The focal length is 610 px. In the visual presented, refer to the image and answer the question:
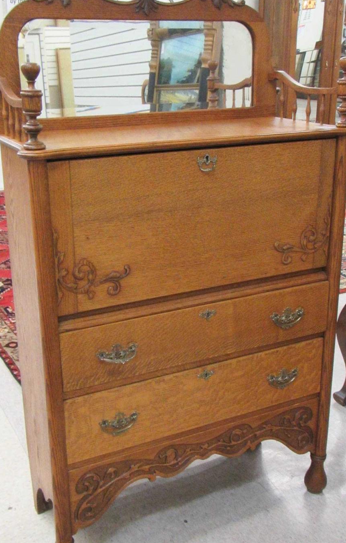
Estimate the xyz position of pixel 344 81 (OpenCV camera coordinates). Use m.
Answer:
(0.43, -0.48, 1.55)

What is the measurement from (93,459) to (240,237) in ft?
2.17

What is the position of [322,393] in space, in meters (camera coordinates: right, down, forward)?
(0.45, 0.36, 1.82)

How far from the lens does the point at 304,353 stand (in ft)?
5.72

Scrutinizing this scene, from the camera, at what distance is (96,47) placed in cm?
216

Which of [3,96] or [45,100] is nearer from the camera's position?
[3,96]

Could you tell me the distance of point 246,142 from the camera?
147 centimetres

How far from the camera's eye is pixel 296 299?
167 cm

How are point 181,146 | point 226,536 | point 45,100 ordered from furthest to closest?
point 45,100 → point 226,536 → point 181,146

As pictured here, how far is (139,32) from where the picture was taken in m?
2.13

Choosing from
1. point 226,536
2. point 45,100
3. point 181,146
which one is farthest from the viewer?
point 45,100

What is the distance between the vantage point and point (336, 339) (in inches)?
105

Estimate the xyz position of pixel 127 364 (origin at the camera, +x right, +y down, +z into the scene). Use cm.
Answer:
(-11, 22, 148)

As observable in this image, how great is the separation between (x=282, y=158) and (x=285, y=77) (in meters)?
0.44

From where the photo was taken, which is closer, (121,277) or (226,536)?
(121,277)

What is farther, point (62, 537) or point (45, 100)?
point (45, 100)

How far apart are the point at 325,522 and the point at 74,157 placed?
1.26m

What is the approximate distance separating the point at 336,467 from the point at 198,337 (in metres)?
0.82

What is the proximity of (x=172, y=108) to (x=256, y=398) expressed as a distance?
1.00 meters

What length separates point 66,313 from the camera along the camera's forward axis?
4.53ft

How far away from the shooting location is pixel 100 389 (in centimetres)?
147

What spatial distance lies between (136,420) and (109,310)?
300 millimetres

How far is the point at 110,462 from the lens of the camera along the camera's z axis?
1533 millimetres
